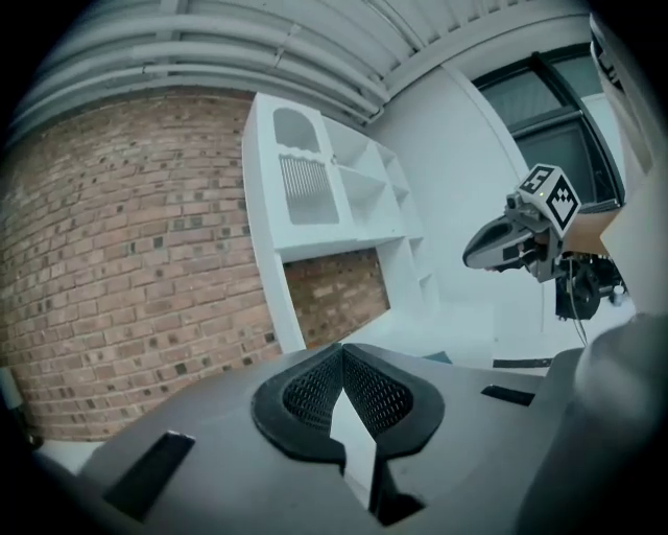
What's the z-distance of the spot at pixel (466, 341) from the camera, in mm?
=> Its depth is about 561 mm.
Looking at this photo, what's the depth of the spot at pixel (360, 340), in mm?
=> Maybe 807 mm.
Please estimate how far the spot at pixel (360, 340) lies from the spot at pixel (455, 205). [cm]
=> It comes to 122.5 cm.
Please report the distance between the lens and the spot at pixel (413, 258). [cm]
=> Looks like 109.8 cm.
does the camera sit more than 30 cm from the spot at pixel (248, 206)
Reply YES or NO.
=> YES.
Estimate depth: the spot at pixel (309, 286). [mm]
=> Roughly 784 mm.
